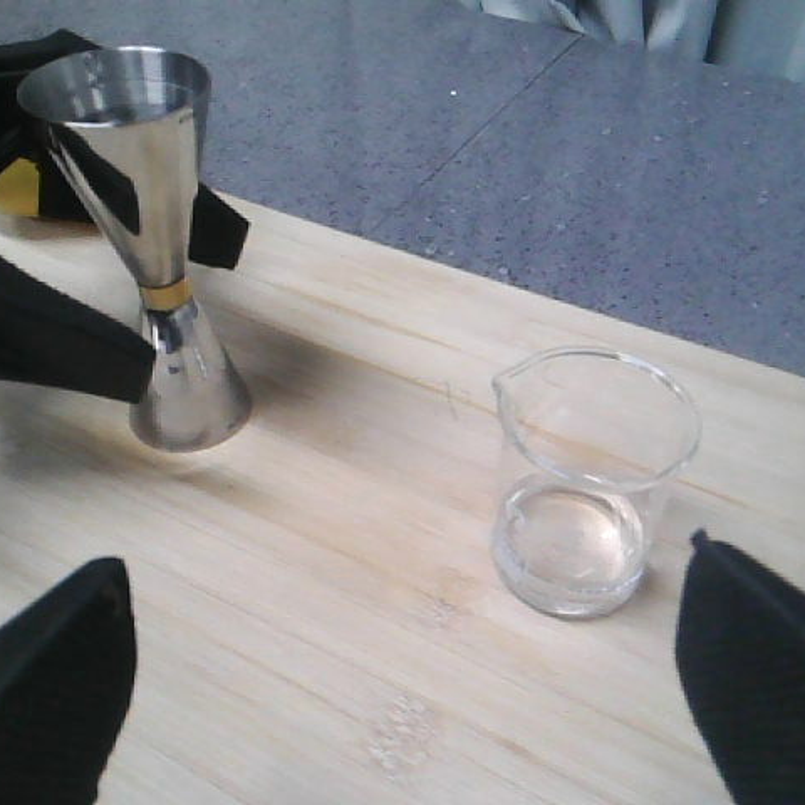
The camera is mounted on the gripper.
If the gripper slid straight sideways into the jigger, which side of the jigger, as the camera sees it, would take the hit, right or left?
right
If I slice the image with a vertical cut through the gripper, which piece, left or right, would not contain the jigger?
right
